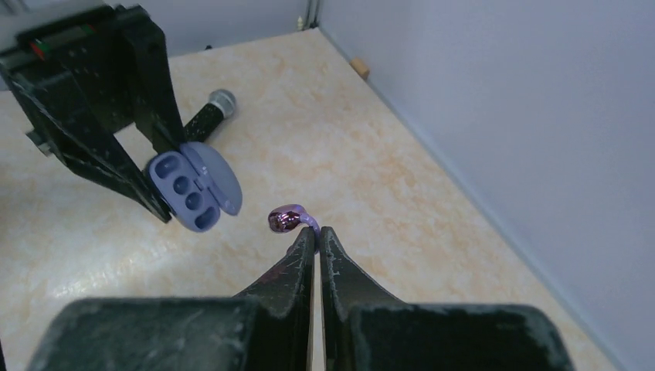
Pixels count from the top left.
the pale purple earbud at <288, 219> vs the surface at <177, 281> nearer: pale purple earbud at <288, 219>
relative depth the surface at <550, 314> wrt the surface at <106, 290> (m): 0.117
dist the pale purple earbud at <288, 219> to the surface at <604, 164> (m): 0.514
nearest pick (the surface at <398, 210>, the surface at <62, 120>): surface at <62, 120>
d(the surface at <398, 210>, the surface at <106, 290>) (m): 0.457
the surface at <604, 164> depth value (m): 0.461
